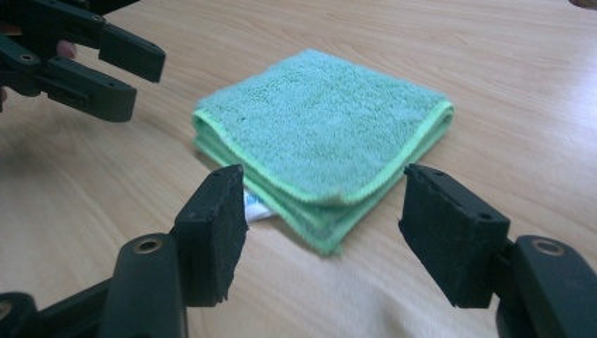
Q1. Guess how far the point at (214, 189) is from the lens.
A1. I'd say 7.7 cm.

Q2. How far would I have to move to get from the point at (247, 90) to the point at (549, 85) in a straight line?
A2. I'd say 21.3 cm.

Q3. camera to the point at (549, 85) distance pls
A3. Roughly 21.5 cm from the viewpoint.

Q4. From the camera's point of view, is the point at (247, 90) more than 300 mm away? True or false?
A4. False.

